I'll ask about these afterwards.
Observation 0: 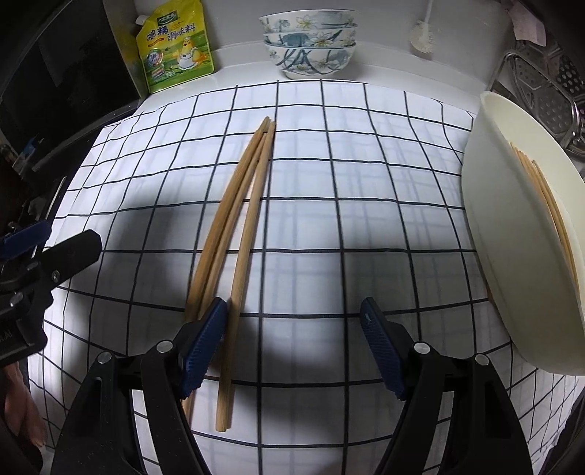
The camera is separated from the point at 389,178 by 16.0 centimetres.
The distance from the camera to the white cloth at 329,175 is 16.1 centimetres.
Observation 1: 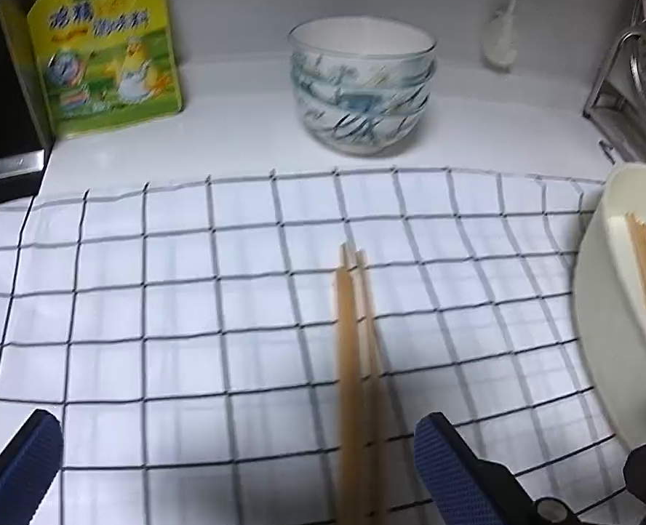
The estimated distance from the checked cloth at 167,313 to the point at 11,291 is 11.4 centimetres.
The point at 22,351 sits 22.3 centimetres from the camera.
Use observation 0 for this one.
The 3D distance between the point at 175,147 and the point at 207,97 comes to 7.7 centimetres.
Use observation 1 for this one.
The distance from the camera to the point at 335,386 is 24.9 centimetres.
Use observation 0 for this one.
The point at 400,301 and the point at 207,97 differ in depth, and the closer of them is the point at 400,301.
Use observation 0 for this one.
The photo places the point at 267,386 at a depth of 10.5 centimetres.
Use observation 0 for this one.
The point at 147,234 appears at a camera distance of 14.6 centimetres.
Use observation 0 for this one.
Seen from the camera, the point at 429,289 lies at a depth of 12.4 centimetres.
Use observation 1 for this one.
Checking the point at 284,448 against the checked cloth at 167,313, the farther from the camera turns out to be the checked cloth at 167,313.
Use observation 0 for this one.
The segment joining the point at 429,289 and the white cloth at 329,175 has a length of 10.8 centimetres.
